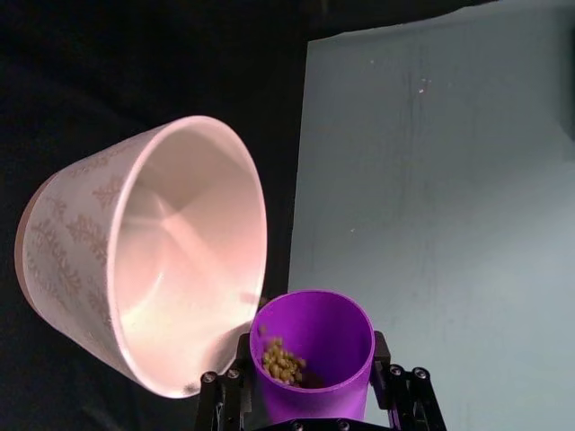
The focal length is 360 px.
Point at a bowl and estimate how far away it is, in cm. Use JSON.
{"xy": [181, 252], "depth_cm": 24.1}
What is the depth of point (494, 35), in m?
0.75
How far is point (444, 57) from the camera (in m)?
0.78
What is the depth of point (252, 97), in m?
0.38
